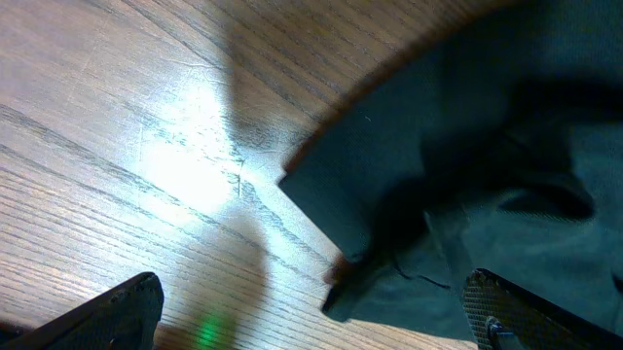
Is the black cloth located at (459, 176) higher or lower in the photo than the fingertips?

In the photo, the black cloth located at (459, 176) appears higher than the fingertips.

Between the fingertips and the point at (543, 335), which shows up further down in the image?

In the image, the point at (543, 335) appears further down.

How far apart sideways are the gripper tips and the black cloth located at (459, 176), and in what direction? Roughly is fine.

From here, 8cm to the right.

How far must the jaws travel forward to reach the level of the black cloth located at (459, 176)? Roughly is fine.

9cm more.

